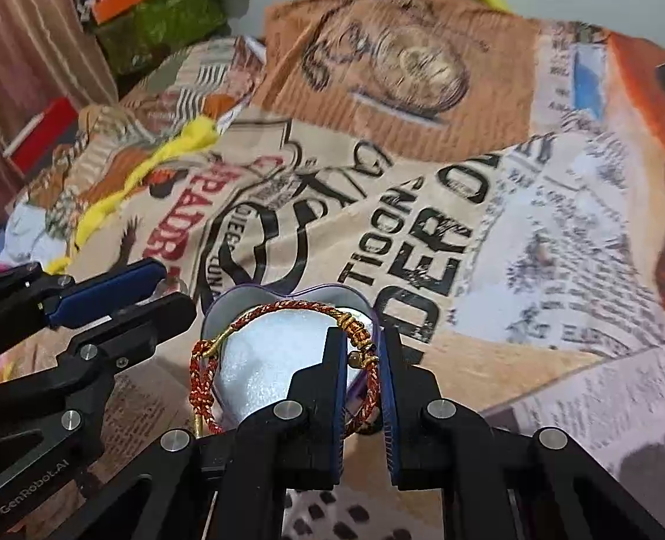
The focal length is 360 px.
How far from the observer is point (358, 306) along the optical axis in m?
0.191

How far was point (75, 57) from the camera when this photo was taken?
111.4 cm

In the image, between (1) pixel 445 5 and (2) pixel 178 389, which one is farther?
(1) pixel 445 5

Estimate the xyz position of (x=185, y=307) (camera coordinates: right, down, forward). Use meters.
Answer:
(-0.059, 0.016, 0.136)

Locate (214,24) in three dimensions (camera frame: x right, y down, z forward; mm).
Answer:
(-550, -1083, 1287)

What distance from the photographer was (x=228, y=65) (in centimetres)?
78.4

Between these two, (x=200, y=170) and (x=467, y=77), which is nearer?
(x=200, y=170)

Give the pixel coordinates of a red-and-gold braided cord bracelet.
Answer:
(204,373)

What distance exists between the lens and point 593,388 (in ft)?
0.450

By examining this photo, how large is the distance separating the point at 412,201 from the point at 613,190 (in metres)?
0.182

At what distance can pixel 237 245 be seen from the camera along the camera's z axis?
10.24 inches

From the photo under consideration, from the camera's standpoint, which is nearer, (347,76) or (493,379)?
(493,379)

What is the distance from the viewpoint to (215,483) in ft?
0.222

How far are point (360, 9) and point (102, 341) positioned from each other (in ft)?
1.531

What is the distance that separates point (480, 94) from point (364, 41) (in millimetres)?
163

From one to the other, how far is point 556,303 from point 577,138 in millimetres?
181

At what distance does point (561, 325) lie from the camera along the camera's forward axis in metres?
0.169

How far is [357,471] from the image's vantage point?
15.2 centimetres
